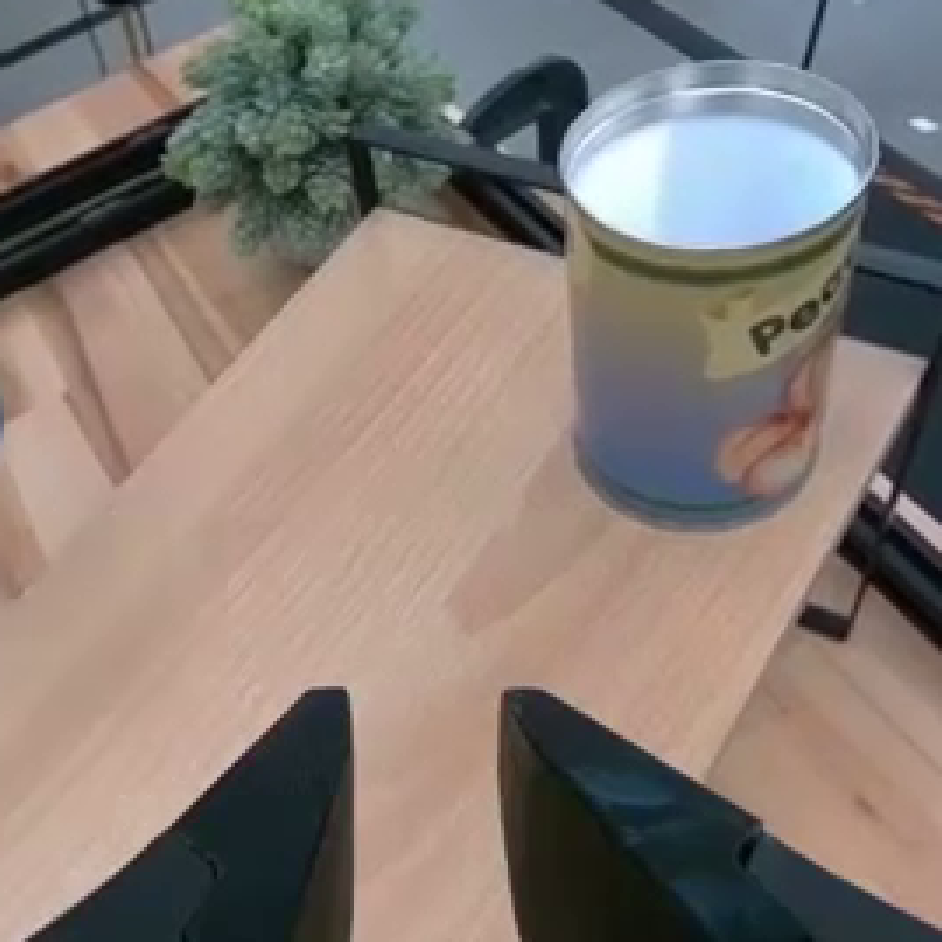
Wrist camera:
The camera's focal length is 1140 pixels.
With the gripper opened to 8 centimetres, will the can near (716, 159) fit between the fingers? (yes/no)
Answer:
Yes
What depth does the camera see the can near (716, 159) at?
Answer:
25.2 centimetres
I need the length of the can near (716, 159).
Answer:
11.5 centimetres
